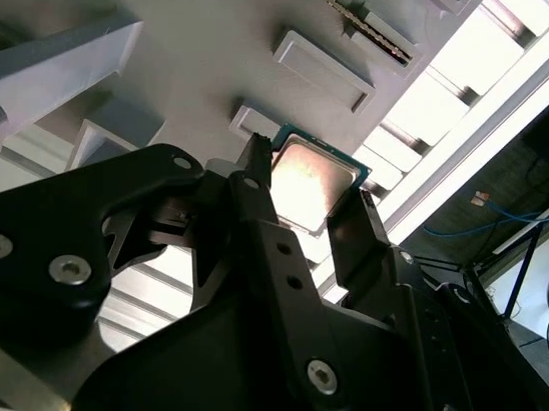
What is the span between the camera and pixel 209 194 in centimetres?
11.0

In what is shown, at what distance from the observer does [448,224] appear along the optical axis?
1298 mm

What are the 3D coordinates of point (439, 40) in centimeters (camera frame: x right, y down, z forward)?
(8.8, -8.8, 21.0)

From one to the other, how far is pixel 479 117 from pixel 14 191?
9.60 inches

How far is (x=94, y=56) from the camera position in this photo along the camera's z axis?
179 millimetres

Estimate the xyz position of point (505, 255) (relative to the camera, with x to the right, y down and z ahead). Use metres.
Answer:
(0.701, 0.152, 1.185)

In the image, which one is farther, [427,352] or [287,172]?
[287,172]

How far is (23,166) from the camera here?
0.894 feet

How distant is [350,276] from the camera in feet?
0.434

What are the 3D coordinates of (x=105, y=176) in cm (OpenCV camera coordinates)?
(-3.8, -0.7, 9.0)

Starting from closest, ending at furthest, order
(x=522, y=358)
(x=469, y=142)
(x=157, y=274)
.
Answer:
(x=522, y=358) → (x=469, y=142) → (x=157, y=274)

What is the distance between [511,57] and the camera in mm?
219

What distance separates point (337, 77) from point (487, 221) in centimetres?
126.1

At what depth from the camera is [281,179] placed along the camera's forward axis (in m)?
0.148

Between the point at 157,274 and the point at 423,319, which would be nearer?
the point at 423,319

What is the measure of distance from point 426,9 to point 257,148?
0.133 m

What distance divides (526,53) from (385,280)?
0.608 ft

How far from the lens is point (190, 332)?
0.068 m

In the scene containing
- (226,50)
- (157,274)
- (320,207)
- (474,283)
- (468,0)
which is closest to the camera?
(320,207)

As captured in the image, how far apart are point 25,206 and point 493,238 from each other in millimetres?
1439

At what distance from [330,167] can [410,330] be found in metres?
0.075

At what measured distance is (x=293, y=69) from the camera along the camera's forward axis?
0.700 feet

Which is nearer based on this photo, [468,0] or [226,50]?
[468,0]
